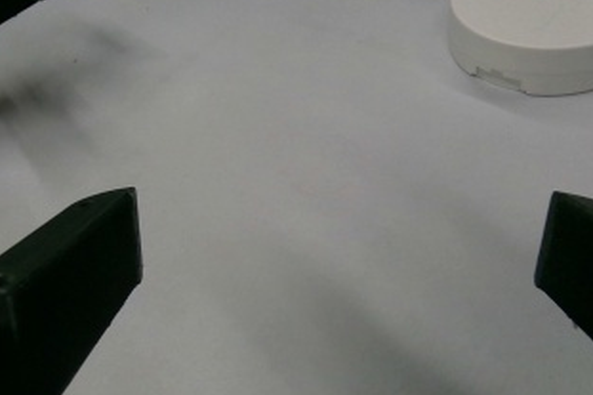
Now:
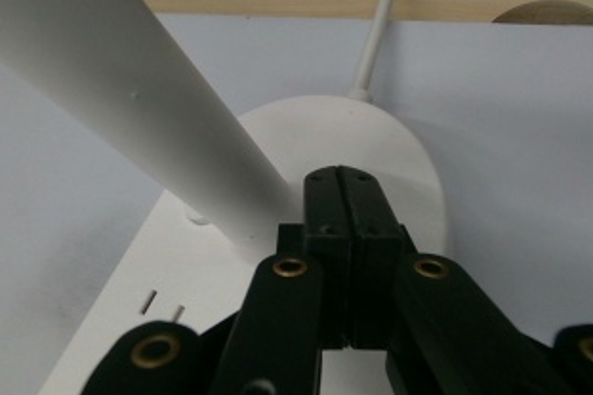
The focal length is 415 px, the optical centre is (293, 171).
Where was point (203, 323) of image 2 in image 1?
out of view
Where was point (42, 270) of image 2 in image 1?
out of view
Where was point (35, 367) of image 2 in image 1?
[398, 5]
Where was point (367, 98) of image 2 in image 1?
out of view
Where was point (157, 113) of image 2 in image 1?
out of view
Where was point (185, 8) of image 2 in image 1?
out of view
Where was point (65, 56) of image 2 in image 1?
out of view
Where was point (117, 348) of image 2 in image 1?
on the gripper
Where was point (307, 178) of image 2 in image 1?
out of view
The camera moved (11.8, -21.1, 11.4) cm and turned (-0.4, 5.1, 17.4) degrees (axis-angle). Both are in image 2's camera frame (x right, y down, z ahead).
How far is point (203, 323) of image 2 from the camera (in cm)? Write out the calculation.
Same point in image 1: out of view, so can't triangulate
Depth by eye ≈ 11.3 cm
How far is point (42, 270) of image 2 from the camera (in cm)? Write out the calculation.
Same point in image 1: out of view, so can't triangulate
Depth by eye ≈ 19.8 cm
